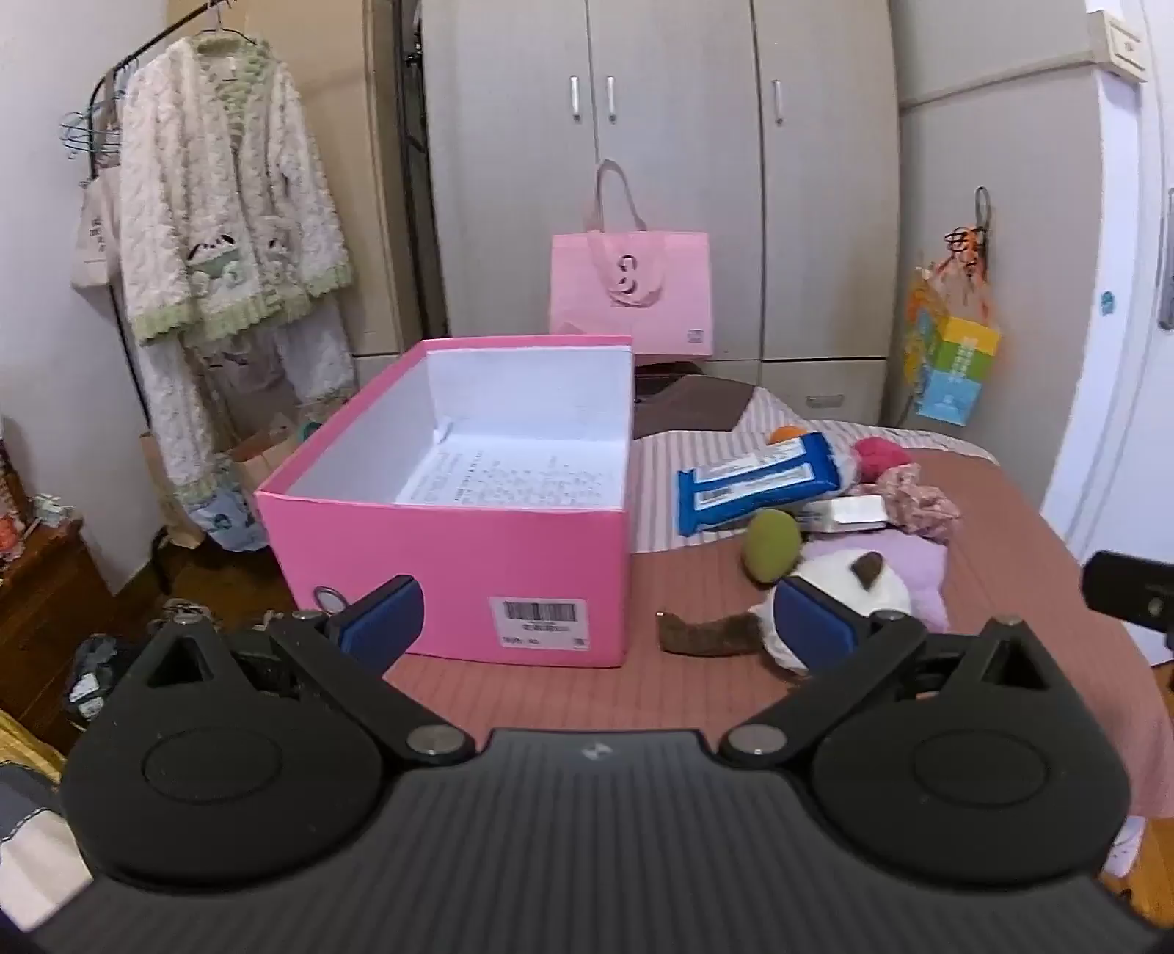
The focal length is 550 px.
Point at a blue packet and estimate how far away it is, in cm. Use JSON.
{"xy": [792, 472], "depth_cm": 37.5}
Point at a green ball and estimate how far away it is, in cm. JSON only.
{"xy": [772, 541], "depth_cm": 33.2}
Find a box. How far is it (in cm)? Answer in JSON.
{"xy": [475, 472], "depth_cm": 46.8}
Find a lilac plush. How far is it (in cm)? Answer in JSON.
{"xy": [919, 561], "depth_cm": 28.6}
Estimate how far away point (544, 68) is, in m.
0.902
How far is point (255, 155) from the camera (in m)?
0.788
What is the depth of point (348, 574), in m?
0.263
